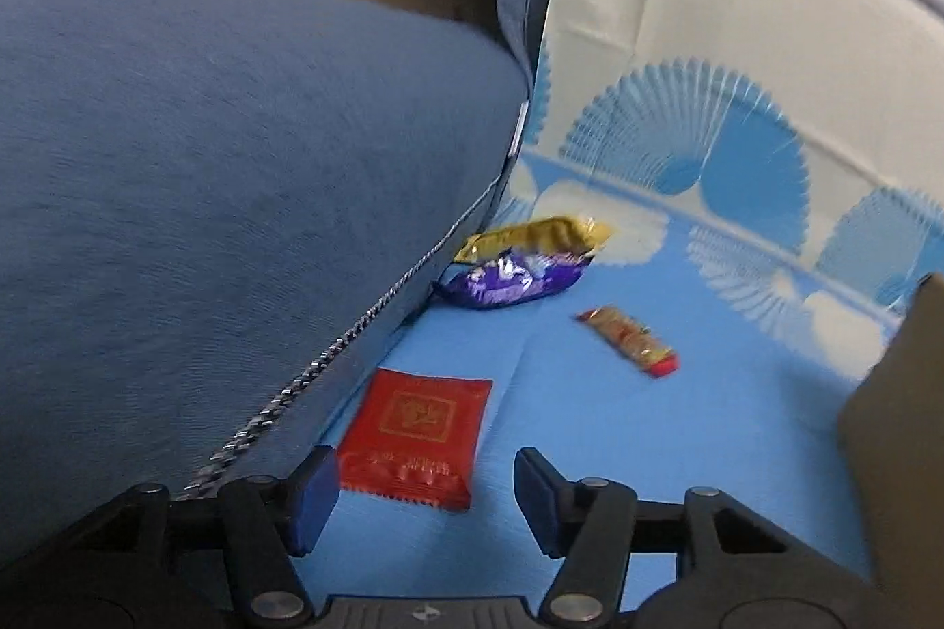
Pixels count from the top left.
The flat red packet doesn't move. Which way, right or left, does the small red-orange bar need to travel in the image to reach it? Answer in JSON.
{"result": "left"}
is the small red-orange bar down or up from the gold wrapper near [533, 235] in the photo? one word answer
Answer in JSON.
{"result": "down"}
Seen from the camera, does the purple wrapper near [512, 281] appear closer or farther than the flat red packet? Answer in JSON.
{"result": "farther"}
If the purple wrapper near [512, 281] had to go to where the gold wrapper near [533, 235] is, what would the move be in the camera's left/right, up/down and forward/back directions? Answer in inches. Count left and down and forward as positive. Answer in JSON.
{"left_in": -0.9, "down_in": -1.4, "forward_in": 1.5}
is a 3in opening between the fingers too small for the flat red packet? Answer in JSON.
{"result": false}
